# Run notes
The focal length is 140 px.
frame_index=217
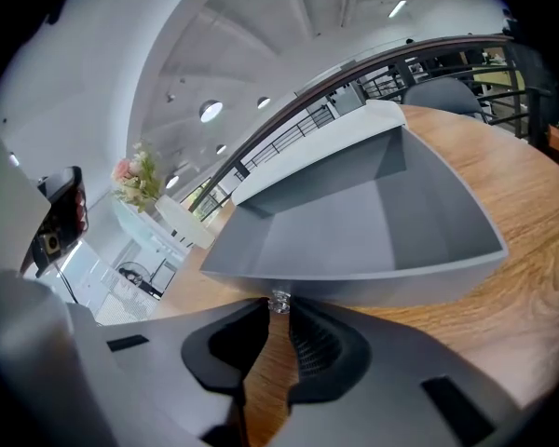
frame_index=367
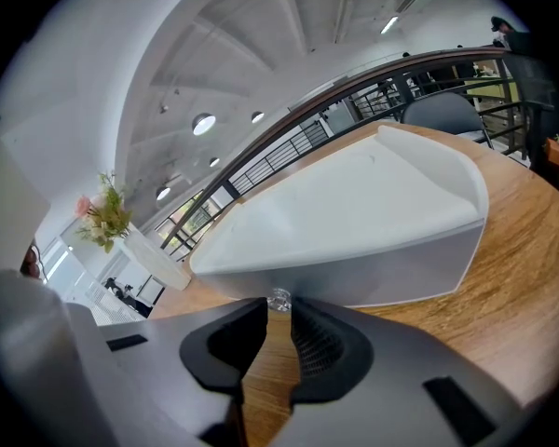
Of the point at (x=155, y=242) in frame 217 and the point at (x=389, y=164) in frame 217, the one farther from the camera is the point at (x=155, y=242) in frame 217.
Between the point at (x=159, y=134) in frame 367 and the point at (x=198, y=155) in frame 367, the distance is 187 cm.
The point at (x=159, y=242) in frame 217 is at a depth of 236 cm.
